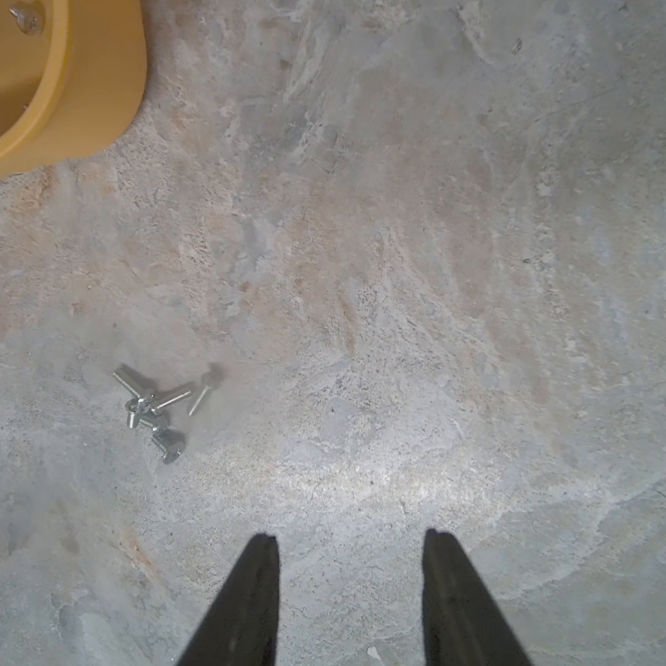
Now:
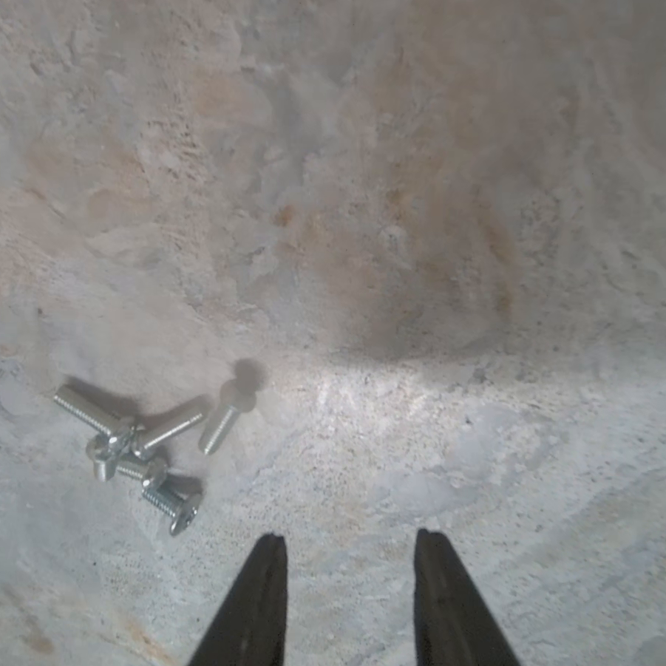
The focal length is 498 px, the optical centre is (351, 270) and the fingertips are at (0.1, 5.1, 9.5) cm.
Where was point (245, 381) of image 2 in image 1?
[216, 374]
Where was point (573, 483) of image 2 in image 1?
[389, 454]
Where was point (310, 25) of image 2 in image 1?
[264, 198]
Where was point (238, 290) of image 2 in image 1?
[218, 323]
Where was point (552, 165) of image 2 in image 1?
[373, 274]
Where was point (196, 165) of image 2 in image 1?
[205, 256]
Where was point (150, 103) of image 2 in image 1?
[187, 225]
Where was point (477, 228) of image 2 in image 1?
[338, 301]
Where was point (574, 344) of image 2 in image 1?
[386, 369]
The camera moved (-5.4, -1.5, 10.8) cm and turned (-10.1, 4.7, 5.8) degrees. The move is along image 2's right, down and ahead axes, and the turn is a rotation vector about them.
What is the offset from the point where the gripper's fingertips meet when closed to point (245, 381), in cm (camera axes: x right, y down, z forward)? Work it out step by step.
In image 1: (216, 374)
Lens distortion: small
With the camera's turn undone = (216, 374) rotated by (10.1, -4.7, -5.8) degrees = (182, 301)
Parallax in y = 301 - 381 = -80 px
Pixels from centre = 301 - 270 = 31 px
Depth = (focal length * move down - pixels from centre * move ahead) / parallax = (498 * (-1.5) - 31 * 10.8) / (-80) = (-747 - 334.8) / (-80) = -1081.8 / (-80) = 13.5 cm
Right of the camera ≈ -2.9 cm
Down from the camera ≈ 2.8 cm
From the fingertips = (right, down, depth) - fingertips = (-2.9, 2.8, 13.5) - (0.1, 5.1, 9.5) = (-3.0, -2.3, 4.0) cm
If I closed now, would that point be between the fingertips? no
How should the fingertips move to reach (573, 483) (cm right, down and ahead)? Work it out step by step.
In image 1: (389, 454)
Lens distortion: small
With the camera's turn undone = (389, 454) rotated by (10.1, -4.7, -5.8) degrees = (360, 357)
Parallax in x = 360 - 573 = -213 px
Pixels from centre = 360 - 351 = 9 px
Depth = (focal length * move right - pixels from centre * move ahead) / parallax = (498 * (-5.4) - 9 * 10.8) / (-213) = (-2689.2 - 97.2) / (-213) = -2786.4 / (-213) = 13.1 cm
Right of the camera ≈ 5.9 cm
Down from the camera ≈ 5.2 cm
From the fingertips = (right, down, depth) - fingertips = (5.9, 5.2, 13.1) - (0.1, 5.1, 9.5) = (5.8, 0.1, 3.6) cm
If I closed now, would that point be between the fingertips? no
